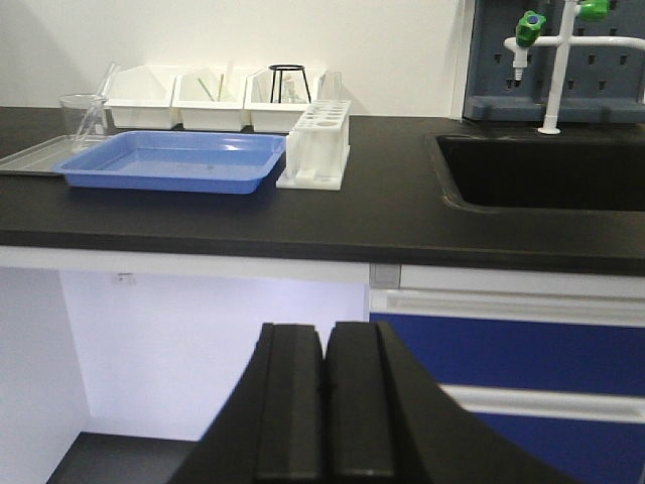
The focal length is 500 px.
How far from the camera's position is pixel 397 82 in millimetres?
1236

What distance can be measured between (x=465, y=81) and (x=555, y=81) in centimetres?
21.8

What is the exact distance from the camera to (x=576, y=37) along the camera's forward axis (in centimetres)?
100.9

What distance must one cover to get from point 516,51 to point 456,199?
1.189 ft

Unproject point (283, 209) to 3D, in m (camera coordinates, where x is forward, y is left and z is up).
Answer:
(0.687, 0.052, 0.028)

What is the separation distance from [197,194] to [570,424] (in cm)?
61.4

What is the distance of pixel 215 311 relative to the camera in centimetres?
110.6

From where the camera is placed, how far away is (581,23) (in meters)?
1.115

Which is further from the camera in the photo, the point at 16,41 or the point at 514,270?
the point at 16,41

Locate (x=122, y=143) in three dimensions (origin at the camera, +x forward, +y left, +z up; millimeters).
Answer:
(928, 369, 160)

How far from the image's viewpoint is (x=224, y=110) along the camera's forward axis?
1078 millimetres

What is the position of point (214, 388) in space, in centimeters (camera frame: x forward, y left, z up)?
(119.6, 25.6, -38.1)

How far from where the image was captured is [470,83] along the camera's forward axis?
1192 millimetres

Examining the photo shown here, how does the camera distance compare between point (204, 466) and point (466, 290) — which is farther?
point (466, 290)

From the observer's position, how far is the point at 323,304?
1079mm

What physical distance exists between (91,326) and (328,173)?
727 mm

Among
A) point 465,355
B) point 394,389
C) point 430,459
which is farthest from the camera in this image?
point 465,355

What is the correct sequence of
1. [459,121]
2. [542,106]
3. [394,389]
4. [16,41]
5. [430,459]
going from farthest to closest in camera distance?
[16,41] → [459,121] → [542,106] → [394,389] → [430,459]

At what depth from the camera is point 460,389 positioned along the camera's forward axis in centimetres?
67.6

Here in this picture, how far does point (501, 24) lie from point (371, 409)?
122.3 cm

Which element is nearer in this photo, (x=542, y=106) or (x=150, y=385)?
(x=542, y=106)

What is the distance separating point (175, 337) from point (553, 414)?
797mm

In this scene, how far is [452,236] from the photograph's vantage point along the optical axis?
608 millimetres
